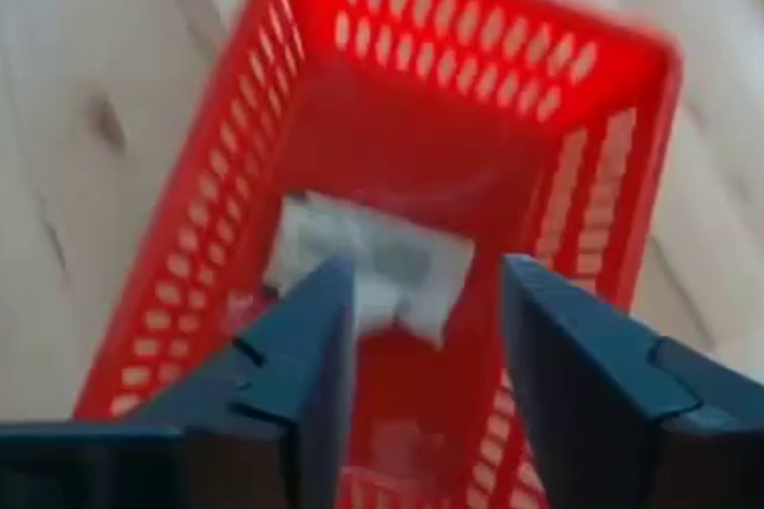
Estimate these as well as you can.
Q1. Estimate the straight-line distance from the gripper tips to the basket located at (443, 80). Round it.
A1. Around 5 in to the basket located at (443, 80).

